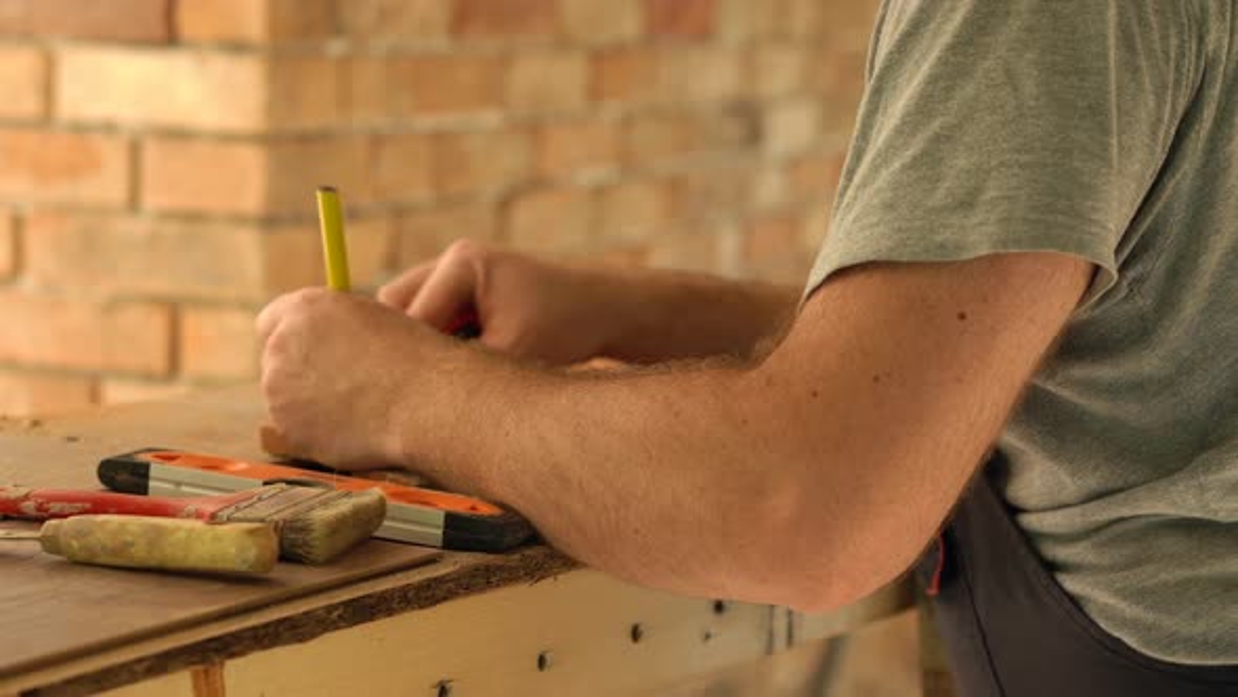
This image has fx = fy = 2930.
Prompt: Guess how far the orange spirit level is from the lens. Answer in a sentence.
Response: Its depth is about 1.61m.

Prompt: Pixel (473, 431) or the red brick @ (145, 257): which one is farther away from the camera? Answer in a sentence.
Response: The red brick @ (145, 257), it's more distant.

Prompt: Estimate depth: the yellow carpenter pencil. Tell me briefly.
Response: About 1.79m from the camera.

Prompt: For this image, determine the depth of pixel (429, 376). Answer in a sentence.
Response: I'd say 1.68m.

Prompt: Report the depth value at pixel (340, 53). Tell me briefly.
Response: Estimated at 2.52m.

Prompt: What depth would a depth sensor at the camera report for pixel (607, 488)? Answer in a sentence.
Response: That's 1.57m.

Prompt: how far between the yellow carpenter pencil @ (334, 238) and the red brick @ (145, 257)
Tell me briefly.
Response: Somewhere around 0.77m.

